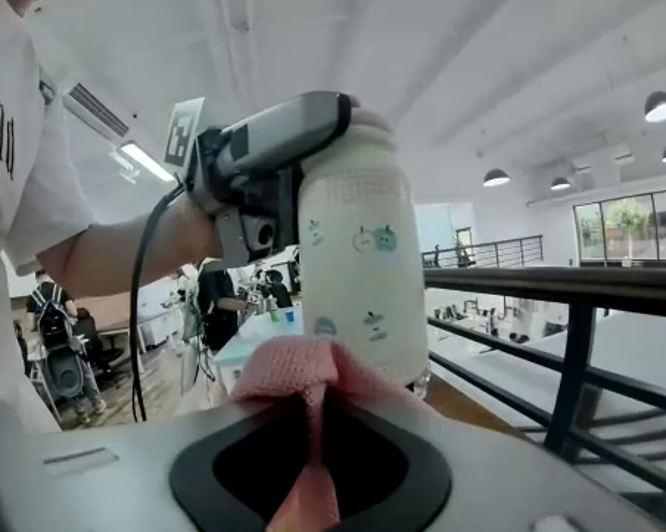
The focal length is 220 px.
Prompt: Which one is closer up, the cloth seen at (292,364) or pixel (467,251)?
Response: The cloth seen at (292,364)

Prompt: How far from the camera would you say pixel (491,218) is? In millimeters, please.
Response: 5078 millimeters

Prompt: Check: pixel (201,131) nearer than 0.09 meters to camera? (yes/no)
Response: No

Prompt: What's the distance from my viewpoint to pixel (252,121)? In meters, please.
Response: 0.122 meters

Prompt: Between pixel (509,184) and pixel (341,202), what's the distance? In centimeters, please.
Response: 698.3 centimeters

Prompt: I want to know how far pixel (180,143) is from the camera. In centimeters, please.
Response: 15.5 centimeters

